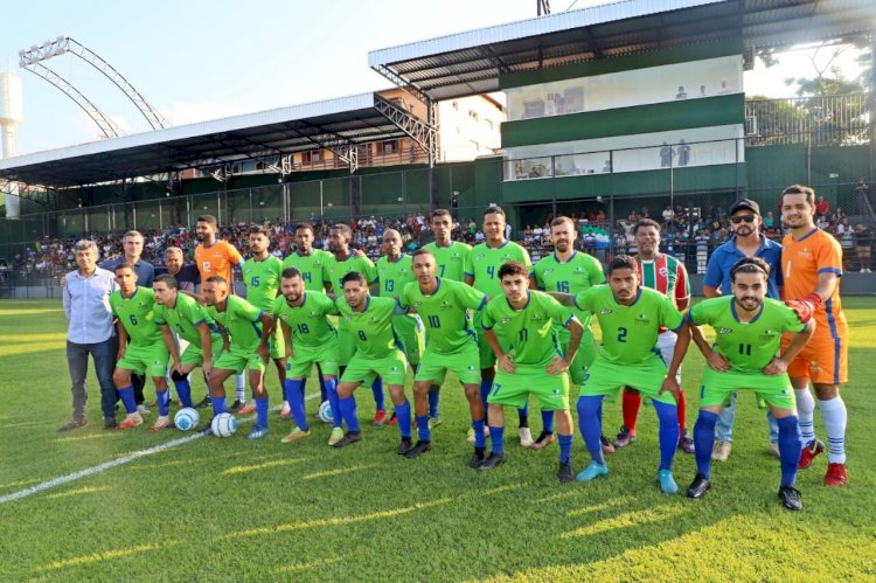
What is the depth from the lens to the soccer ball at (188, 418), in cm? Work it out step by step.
Edges: (173, 419), (199, 419)
True size across the line of sight ~ 27.1 cm
Size in pixels = 199 - 173 = 26 px
Focal length ~ 570 px
Distance = focal length * true size / size in pixels = 570 * 27.1 / 26 = 594.1 cm
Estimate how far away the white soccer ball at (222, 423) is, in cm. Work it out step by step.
Edges: (210, 425), (237, 425)
True size across the line of sight ~ 26.6 cm
Size in pixels = 237 - 210 = 27 px
Distance = focal length * true size / size in pixels = 570 * 26.6 / 27 = 561.6 cm
